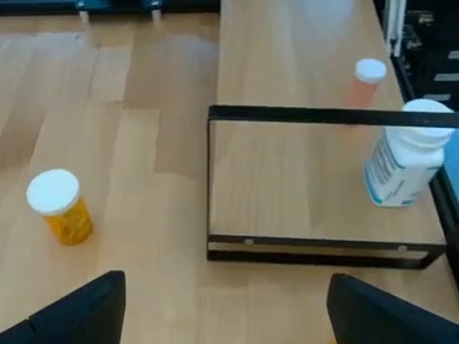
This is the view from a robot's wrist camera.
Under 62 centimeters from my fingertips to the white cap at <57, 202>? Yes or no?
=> Yes.
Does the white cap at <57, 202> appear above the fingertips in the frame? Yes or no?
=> Yes.
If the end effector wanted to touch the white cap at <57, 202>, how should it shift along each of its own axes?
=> 12.5 centimeters left, 4.1 centimeters down and 22.6 centimeters forward.
